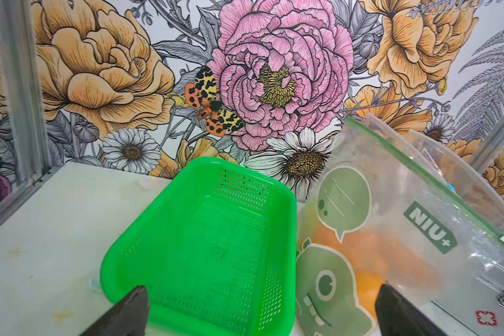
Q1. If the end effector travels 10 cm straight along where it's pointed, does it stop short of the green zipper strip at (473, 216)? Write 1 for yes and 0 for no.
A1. 1

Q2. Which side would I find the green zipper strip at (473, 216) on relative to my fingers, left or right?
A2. right

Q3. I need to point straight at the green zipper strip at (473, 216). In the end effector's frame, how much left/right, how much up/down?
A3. right by 24.9 cm, down by 8.5 cm

